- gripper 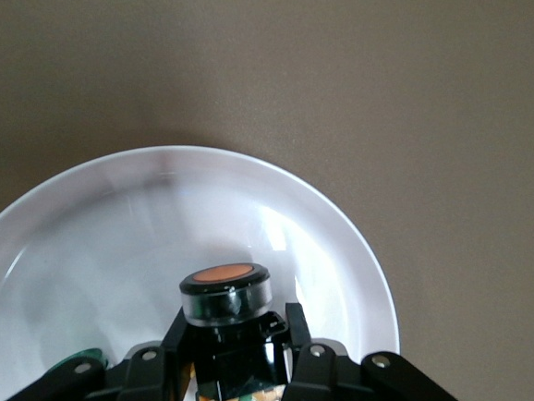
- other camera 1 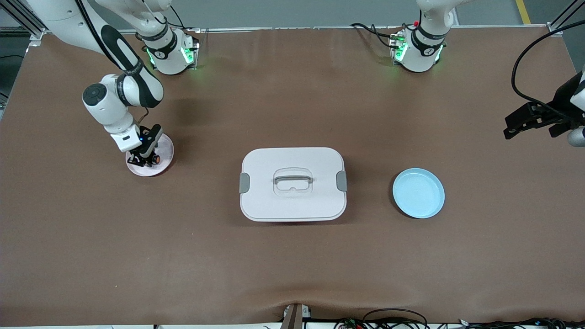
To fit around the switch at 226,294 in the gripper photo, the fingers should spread 35 millimeters.
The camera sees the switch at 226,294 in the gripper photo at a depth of 123 millimeters.
